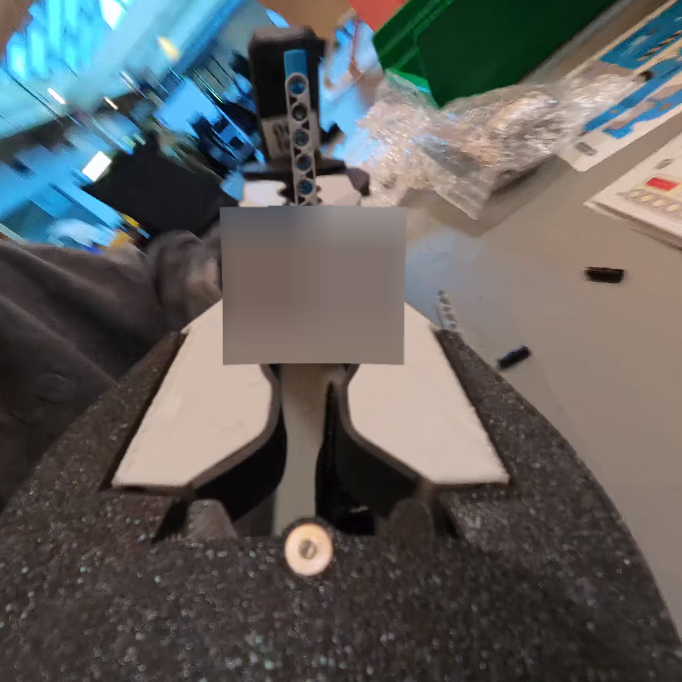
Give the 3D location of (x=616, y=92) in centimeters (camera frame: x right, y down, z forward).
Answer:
(16.7, -15.4, 24.0)

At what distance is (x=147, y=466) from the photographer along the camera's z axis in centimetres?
6.6

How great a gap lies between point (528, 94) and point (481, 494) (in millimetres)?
296

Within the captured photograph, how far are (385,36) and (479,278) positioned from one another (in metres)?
0.425

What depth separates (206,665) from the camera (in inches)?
1.79

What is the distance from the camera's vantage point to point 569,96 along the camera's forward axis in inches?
10.05

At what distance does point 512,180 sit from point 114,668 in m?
0.326

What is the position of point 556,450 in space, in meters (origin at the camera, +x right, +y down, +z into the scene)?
(0.036, 0.018, 0.074)

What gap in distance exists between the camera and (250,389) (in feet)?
0.264

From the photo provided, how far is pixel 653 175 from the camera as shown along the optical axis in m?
0.214

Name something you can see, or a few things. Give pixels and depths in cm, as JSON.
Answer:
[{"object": "loose grey beam", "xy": [448, 311], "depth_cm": 25.2}, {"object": "plastic bag", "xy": [481, 134], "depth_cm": 26.9}]

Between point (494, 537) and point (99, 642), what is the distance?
0.051 meters

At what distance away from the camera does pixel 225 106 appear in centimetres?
374.3

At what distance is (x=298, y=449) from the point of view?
0.907 feet

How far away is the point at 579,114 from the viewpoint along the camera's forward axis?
0.814 feet
